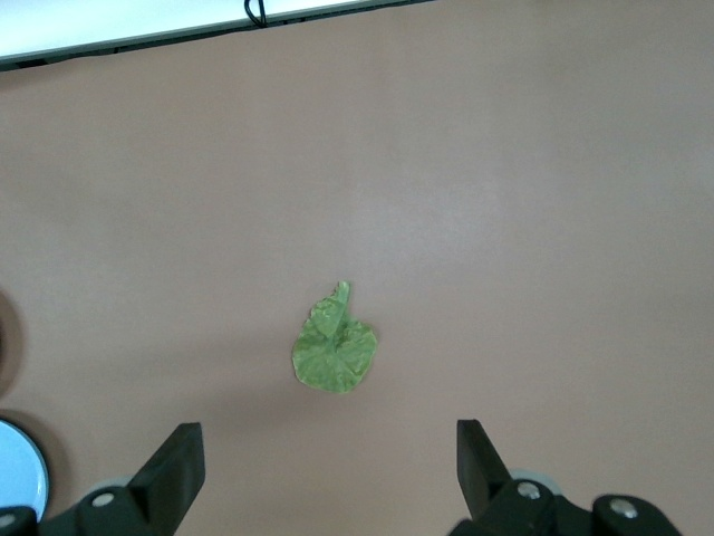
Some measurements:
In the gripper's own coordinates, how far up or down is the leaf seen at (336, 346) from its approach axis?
down: 95 millimeters
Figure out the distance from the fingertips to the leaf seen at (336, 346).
around 432 millimeters
